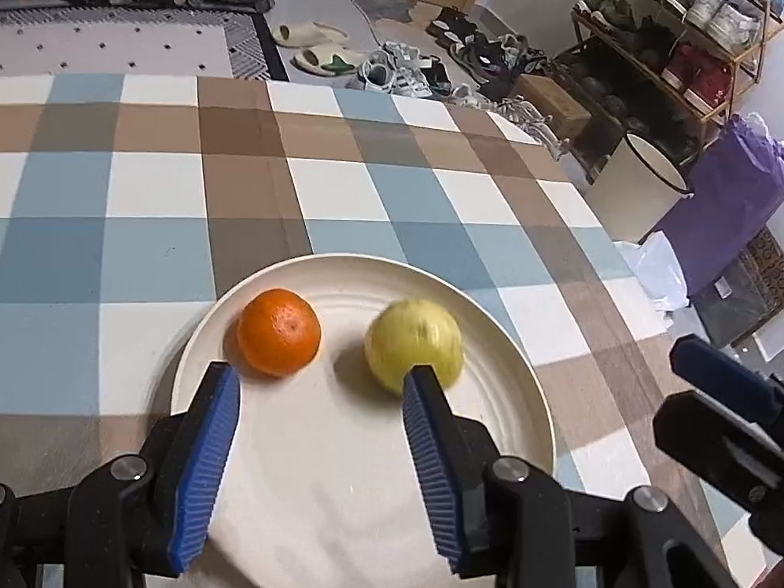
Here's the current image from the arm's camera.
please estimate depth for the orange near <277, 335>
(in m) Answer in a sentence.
From the lens, the orange near <277, 335> is about 0.222 m away.

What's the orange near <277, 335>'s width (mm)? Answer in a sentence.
From the image, the width of the orange near <277, 335> is estimated at 40 mm.

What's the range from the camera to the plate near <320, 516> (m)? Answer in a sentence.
The depth of the plate near <320, 516> is 0.196 m.

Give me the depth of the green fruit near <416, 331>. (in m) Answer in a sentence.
The distance between the lens and the green fruit near <416, 331> is 0.227 m.

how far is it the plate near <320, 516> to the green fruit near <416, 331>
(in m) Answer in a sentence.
The vector from the plate near <320, 516> to the green fruit near <416, 331> has a length of 0.099 m.

